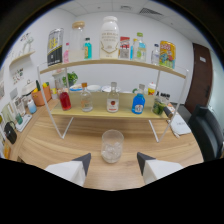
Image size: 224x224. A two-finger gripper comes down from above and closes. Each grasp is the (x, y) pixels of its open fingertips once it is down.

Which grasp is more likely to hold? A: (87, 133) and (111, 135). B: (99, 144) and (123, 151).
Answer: B

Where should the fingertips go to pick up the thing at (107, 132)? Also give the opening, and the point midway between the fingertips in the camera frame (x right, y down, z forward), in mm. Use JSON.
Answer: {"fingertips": [[99, 142], [126, 144]], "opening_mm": 82, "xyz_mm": [2, 94, 254]}

